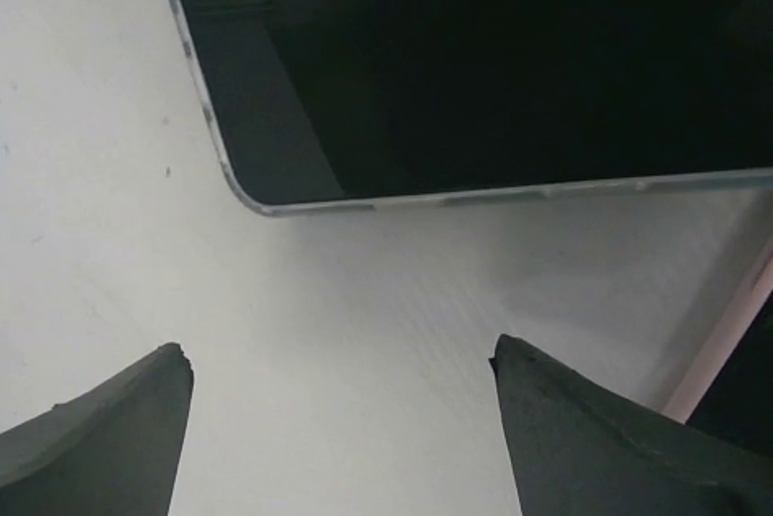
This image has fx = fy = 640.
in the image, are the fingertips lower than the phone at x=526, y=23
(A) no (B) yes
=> B
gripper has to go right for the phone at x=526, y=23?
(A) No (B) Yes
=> B
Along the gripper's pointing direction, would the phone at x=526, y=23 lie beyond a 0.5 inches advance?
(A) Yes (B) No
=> A
